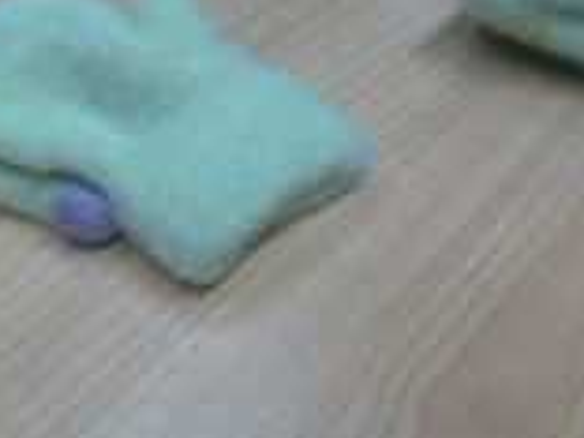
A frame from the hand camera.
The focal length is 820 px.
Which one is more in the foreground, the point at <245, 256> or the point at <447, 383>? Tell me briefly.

The point at <447, 383>, by the look of it.

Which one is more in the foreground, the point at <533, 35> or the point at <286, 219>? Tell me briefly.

The point at <286, 219>, by the look of it.

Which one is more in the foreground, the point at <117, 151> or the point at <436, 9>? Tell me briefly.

The point at <117, 151>, by the look of it.

